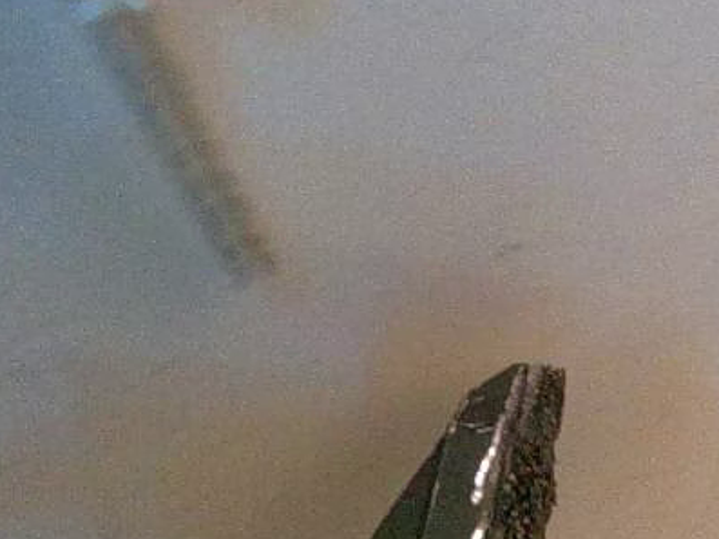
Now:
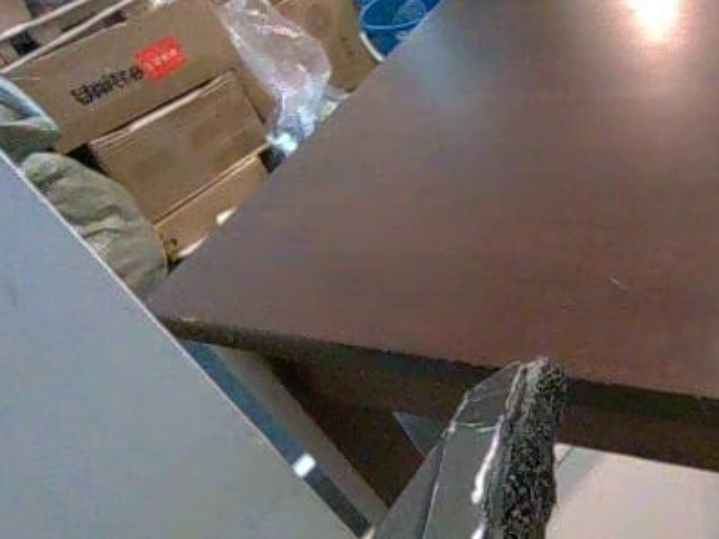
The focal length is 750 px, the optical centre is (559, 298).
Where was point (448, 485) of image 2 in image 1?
on the gripper
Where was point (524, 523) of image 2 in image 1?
on the gripper
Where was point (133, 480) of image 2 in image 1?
out of view
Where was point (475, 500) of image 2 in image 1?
on the gripper
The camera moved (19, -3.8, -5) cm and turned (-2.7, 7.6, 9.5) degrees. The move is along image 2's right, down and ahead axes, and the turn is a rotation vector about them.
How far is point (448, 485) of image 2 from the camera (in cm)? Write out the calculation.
Same point in image 1: it moves with the camera, so can't triangulate
Estimated depth ≈ 8.0 cm
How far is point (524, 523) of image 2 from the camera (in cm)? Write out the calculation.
Same point in image 1: it moves with the camera, so can't triangulate
Estimated depth ≈ 8.4 cm
